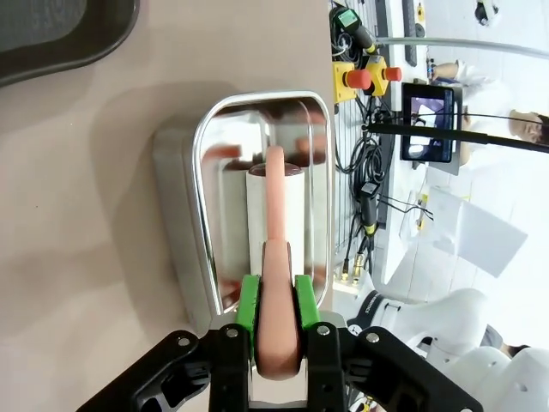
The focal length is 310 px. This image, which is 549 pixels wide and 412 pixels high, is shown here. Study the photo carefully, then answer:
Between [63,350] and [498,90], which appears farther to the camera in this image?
[498,90]

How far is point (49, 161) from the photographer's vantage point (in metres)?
0.13

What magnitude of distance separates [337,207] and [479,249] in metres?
0.66

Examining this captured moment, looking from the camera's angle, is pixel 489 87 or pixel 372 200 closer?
pixel 372 200

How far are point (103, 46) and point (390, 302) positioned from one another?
2.234 feet

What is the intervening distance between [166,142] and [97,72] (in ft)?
0.19

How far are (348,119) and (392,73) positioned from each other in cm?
16.3

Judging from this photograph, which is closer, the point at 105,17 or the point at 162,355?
the point at 162,355

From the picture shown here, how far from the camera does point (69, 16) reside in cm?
11.0

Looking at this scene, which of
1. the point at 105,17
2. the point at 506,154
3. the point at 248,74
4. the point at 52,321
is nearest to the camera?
the point at 105,17

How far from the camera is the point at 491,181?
1.63m

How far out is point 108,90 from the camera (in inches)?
5.69

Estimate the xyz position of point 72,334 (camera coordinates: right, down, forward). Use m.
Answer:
(-0.119, 0.074, 0.149)

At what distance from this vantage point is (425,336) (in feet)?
1.83

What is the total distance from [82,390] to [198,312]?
0.10 metres

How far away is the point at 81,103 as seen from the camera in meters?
0.14

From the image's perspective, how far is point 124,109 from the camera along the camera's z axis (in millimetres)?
155

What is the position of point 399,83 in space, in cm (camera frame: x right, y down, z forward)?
(38.1, -38.3, 83.7)

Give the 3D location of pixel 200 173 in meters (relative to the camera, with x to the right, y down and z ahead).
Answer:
(-0.033, -0.017, 0.138)

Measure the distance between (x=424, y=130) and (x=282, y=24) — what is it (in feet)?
1.53

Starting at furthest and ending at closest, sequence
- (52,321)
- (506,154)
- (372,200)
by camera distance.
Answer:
(506,154), (372,200), (52,321)

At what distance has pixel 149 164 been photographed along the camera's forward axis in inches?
6.93

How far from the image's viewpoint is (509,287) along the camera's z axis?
1.75 metres
